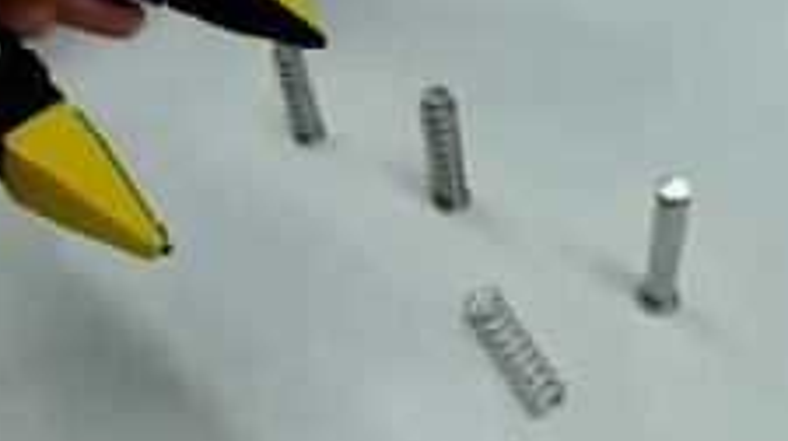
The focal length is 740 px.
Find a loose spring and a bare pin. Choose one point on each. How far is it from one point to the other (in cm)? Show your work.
Loose spring: pixel (506, 351), depth ≈ 26.7 cm
Bare pin: pixel (667, 239), depth ≈ 24.8 cm
Difference in the image plane ≈ 6.8 cm
Depth difference = 26.7 − 24.8 = 1.9 cm
Distance = √(difference in the image plane² + depth difference²) = √(6.8² + 1.9²) = 7.1 cm
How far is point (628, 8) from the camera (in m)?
0.439
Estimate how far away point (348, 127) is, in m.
0.384
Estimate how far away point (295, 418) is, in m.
0.262
